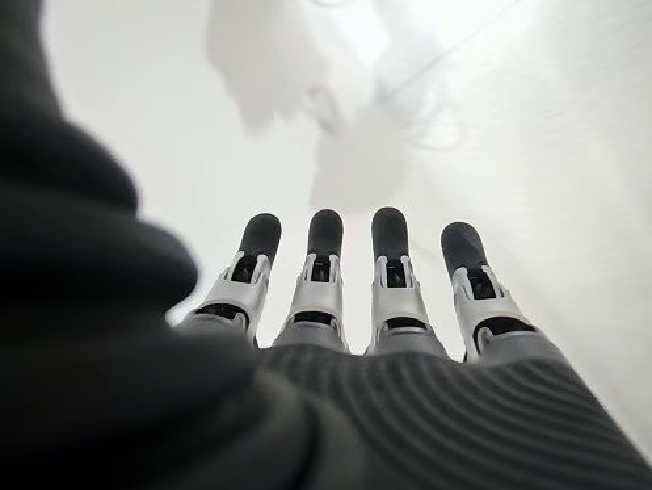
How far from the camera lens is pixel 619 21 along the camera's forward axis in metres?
0.493

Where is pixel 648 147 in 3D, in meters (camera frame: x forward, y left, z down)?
(0.542, -0.426, -0.130)

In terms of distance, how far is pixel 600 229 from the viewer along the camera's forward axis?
591mm

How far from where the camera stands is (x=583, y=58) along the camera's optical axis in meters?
0.516

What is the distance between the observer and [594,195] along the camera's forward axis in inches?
22.68

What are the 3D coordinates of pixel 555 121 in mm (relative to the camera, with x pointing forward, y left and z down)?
(550, -312, -169)

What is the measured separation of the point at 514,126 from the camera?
561mm

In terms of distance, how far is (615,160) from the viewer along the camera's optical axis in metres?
0.554

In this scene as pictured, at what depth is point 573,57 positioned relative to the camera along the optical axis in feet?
1.697

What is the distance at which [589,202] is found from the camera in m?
0.581

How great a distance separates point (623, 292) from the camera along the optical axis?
620 mm
